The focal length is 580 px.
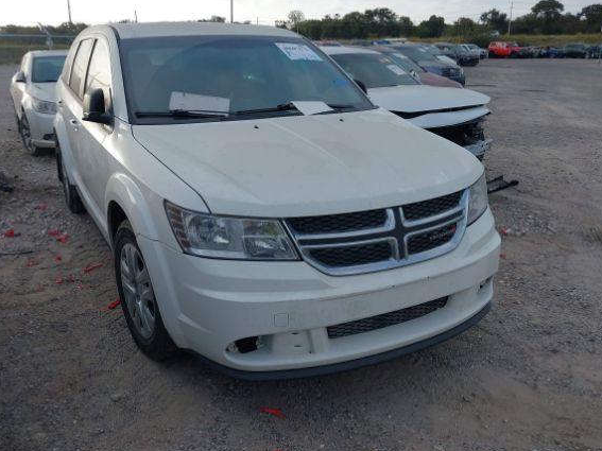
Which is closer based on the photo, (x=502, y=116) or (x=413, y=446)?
(x=413, y=446)

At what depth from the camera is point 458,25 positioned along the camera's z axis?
73356 mm

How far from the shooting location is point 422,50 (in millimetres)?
18634

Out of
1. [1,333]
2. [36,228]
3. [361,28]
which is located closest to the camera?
[1,333]

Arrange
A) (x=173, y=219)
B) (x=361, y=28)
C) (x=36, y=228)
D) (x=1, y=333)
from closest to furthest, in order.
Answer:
(x=173, y=219) < (x=1, y=333) < (x=36, y=228) < (x=361, y=28)

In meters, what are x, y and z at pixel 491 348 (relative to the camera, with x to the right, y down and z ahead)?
(1.16, 0.75, 3.60)

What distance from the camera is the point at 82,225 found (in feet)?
18.5

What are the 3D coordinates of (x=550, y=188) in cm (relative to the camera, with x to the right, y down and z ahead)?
(297, -44, 703)

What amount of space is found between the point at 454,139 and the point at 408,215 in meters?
3.99

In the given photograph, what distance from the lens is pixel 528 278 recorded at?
4.58 meters

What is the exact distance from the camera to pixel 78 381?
321 centimetres

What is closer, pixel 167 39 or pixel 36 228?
pixel 167 39

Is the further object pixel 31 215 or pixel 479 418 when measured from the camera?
pixel 31 215

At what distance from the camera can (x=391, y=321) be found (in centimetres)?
288

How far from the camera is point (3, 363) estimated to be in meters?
3.37

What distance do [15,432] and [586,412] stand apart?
2854 millimetres

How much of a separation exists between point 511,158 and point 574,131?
3.36 metres

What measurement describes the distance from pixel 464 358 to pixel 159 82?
8.41 feet

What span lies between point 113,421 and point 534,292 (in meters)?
3.06

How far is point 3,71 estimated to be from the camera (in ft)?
103

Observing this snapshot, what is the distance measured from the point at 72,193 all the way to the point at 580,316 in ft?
15.0

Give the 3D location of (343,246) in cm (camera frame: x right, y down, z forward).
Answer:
(19, 10, 268)

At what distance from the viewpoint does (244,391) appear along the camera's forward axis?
3167 mm
